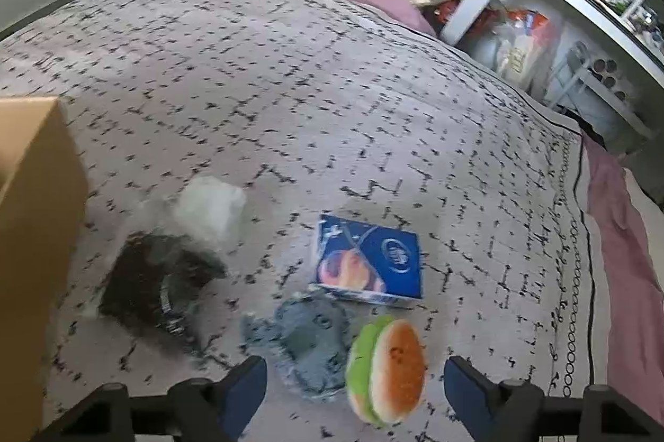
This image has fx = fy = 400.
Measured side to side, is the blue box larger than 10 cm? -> No
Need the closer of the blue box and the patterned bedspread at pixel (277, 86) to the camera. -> The blue box
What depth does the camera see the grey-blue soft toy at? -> 21.1 cm
